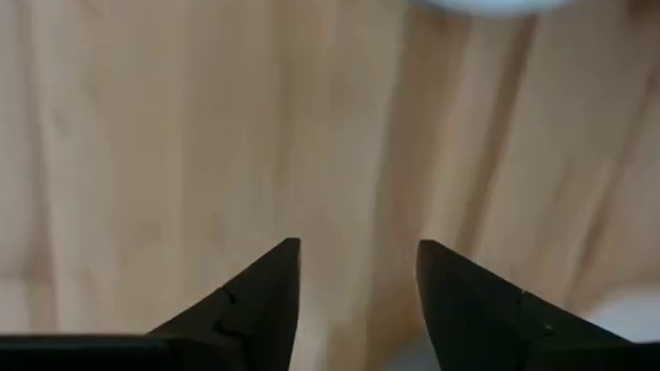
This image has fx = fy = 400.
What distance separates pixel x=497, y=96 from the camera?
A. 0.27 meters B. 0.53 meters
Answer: A
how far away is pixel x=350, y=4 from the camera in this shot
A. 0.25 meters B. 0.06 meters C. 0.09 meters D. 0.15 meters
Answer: A
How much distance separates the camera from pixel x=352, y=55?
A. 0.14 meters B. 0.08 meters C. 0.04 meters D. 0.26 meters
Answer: D
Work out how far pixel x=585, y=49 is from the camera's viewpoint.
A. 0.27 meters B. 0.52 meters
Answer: A
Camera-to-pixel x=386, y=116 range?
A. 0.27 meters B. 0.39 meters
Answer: A
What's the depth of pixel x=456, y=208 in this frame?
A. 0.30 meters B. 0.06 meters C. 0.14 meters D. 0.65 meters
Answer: A
